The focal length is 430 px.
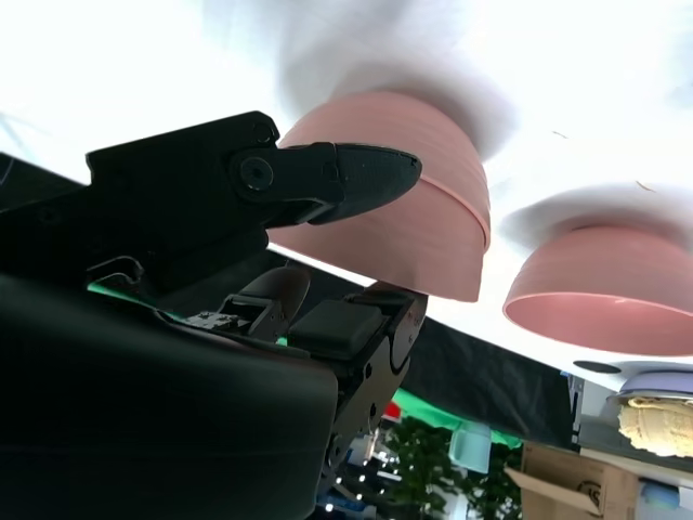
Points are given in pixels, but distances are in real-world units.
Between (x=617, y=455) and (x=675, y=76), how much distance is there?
1817 mm

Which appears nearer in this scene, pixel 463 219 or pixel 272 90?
pixel 463 219

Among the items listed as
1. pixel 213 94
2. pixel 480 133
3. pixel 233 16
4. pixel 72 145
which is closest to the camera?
pixel 233 16

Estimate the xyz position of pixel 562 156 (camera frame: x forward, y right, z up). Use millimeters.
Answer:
(217, 109, 54)

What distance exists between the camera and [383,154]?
132 mm

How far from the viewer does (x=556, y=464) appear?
1.741 m

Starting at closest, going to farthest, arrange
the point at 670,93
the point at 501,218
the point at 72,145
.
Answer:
the point at 670,93
the point at 501,218
the point at 72,145

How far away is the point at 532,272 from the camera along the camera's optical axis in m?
0.257

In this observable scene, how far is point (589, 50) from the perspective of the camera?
0.520 ft

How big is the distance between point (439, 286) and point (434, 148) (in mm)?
56

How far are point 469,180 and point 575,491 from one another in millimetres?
1871

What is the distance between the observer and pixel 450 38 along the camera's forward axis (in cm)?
17.1

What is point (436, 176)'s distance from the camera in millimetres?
165

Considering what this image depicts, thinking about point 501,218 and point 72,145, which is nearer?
point 501,218

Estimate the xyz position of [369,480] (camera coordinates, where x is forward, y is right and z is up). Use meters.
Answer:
(4.894, 0.233, -2.509)

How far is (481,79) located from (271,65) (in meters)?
0.104

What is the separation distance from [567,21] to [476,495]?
3.917 m

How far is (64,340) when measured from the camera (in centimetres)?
5.3

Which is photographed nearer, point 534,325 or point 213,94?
point 213,94

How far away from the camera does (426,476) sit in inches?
127.29

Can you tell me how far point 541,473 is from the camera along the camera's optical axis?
1.749m

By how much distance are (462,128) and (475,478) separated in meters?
3.783

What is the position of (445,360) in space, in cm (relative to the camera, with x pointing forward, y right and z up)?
(81.5, 18.3, -18.6)
